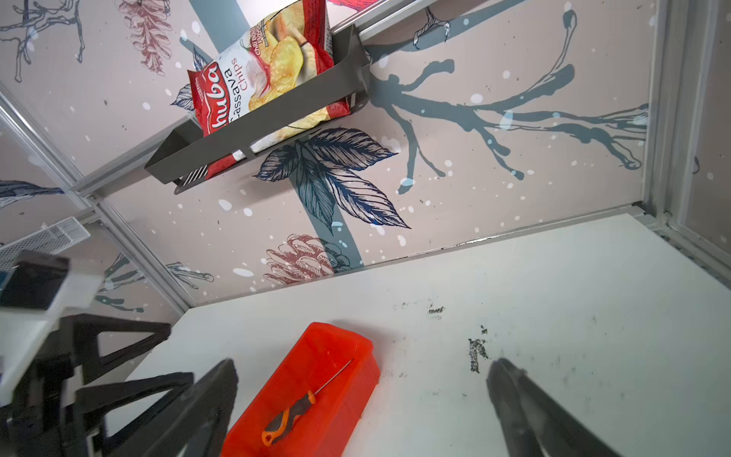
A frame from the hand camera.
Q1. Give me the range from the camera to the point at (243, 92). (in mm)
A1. About 395 mm.

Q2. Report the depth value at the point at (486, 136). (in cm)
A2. It's 46.8 cm away.

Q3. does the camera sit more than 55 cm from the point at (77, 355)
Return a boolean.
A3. false

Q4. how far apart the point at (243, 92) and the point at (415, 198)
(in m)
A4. I get 0.364 m.

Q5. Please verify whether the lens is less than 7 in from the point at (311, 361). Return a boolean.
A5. false

